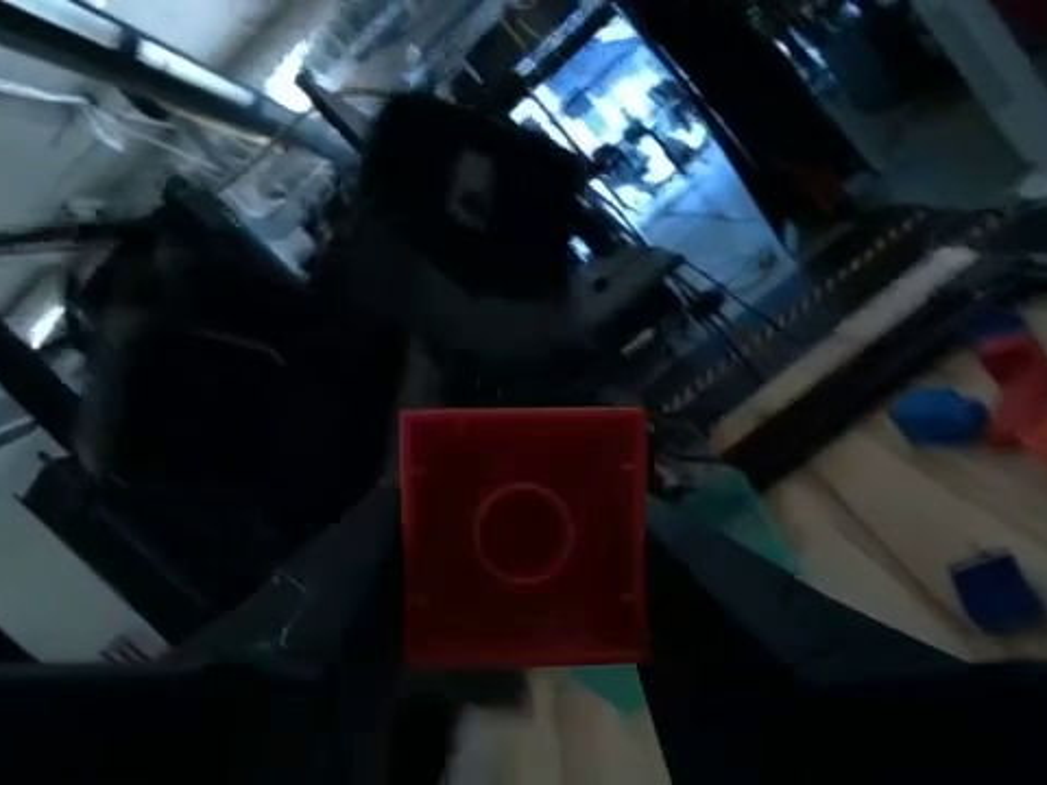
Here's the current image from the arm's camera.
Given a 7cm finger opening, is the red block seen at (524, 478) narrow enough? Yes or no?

Yes.

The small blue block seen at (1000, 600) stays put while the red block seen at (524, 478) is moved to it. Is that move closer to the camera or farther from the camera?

Farther.

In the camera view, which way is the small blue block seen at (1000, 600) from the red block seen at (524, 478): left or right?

Right.

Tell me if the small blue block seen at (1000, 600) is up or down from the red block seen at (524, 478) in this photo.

Down.

